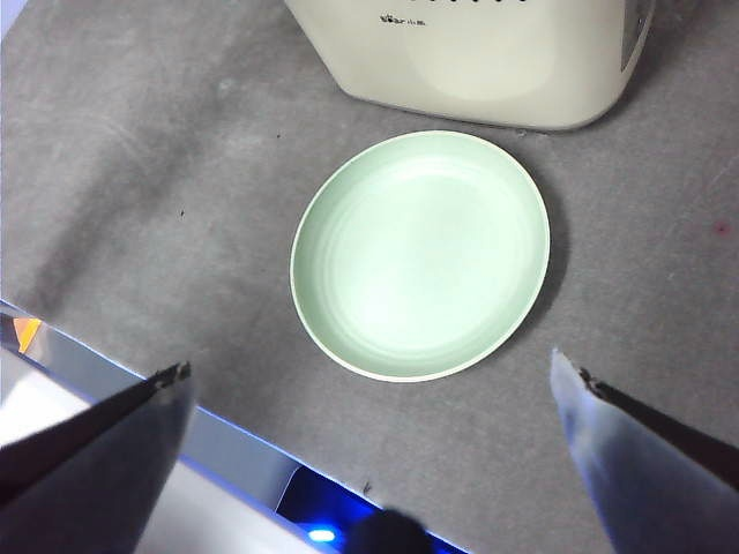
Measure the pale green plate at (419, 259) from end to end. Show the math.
True size ≈ 19.4 cm
Edge pixels: (291, 256), (547, 256)
Size in the image = 547 - 291 = 256 px
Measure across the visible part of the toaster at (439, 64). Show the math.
True size ≈ 22.8 cm
Edge pixels: (326, 64), (634, 64)
Size in the image = 634 - 326 = 308 px
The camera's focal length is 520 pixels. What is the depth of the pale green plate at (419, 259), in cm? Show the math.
Distance from the camera = focal length × true size / size in the image = 520 × 19.4 / 256 = 39.4 cm
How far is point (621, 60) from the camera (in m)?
0.337
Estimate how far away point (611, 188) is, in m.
0.371
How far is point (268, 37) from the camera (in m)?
0.546
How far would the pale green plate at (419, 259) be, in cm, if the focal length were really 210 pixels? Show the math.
Distance from the camera = focal length × true size / size in the image = 210 × 19.4 / 256 = 15.9 cm
